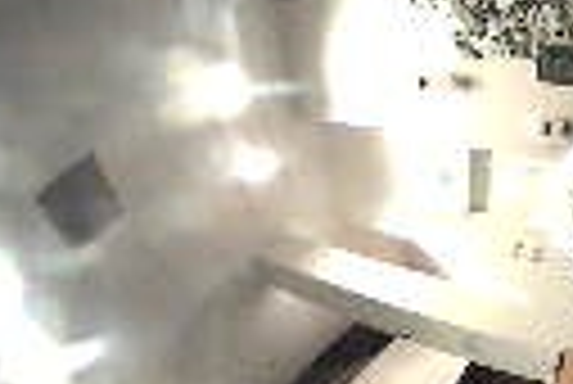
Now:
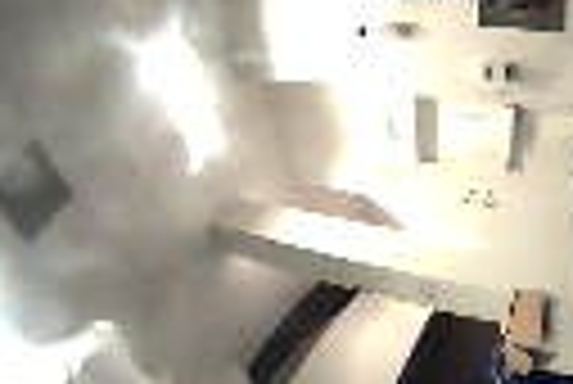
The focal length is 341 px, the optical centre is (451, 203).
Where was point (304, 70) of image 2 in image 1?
[361, 115]
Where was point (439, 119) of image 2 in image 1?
[493, 171]
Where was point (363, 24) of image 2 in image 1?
[423, 75]
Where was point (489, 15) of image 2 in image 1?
[550, 72]
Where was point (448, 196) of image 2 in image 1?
[495, 248]
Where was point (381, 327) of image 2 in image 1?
[416, 371]
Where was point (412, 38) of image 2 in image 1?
[472, 91]
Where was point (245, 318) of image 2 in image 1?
[279, 351]
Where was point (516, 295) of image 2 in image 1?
[562, 356]
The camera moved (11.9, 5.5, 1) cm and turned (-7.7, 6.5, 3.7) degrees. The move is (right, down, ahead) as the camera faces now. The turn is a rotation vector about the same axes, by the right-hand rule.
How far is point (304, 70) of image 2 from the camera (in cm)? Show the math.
Same point in image 1: (361, 115)
Lens distortion: too large to triangulate
Depth ~ 341.8 cm
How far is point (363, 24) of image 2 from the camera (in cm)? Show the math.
Same point in image 1: (423, 75)
Lens distortion: too large to triangulate
Depth ~ 296.5 cm
